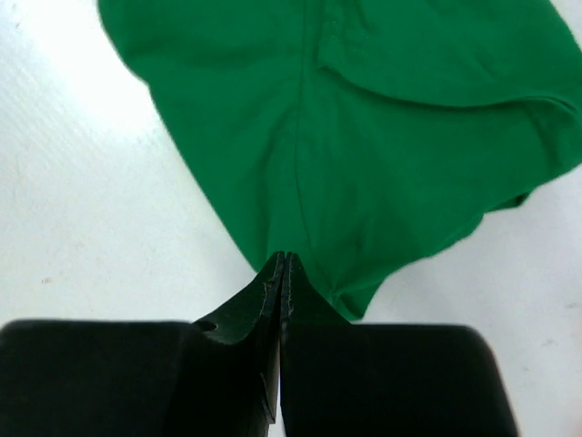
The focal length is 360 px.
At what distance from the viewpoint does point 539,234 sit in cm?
25.2

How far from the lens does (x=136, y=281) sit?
24.0 cm

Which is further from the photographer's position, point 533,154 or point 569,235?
point 569,235

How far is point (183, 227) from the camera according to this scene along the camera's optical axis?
0.751 ft

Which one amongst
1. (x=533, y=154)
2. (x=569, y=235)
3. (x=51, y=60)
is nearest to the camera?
(x=51, y=60)

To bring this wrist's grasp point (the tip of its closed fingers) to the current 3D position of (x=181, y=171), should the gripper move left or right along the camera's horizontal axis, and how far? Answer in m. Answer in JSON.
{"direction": "left", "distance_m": 0.066}

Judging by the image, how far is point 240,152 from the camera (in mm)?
209

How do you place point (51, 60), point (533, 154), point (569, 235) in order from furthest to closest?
1. point (569, 235)
2. point (533, 154)
3. point (51, 60)

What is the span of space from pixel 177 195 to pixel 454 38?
0.597ft

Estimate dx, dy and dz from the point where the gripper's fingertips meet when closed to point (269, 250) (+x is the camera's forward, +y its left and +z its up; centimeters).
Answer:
(8.2, 1.3, -0.4)

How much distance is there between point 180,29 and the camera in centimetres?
18.1

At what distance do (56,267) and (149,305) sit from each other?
64 millimetres

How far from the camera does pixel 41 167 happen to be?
20.9cm

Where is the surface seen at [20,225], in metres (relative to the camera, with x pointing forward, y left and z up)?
(0.220, 0.173, -0.005)

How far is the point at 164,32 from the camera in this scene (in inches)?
7.14

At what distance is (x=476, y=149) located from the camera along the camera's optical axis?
8.39 inches

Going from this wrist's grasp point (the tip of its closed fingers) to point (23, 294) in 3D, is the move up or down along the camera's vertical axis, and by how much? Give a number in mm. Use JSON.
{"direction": "down", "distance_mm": 33}

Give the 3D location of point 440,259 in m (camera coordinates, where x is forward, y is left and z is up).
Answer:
(0.253, -0.101, -0.031)

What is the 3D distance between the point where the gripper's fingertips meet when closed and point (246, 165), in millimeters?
83

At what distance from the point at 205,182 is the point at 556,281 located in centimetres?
26.6

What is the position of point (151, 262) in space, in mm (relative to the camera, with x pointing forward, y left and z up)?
(236, 97, -30)

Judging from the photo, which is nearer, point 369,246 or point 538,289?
point 369,246

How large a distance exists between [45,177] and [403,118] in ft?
0.705

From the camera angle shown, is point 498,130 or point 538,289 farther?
point 538,289

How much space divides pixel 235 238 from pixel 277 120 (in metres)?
0.079

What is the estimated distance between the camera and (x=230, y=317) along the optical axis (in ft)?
0.265

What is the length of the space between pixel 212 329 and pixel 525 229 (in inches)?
9.92
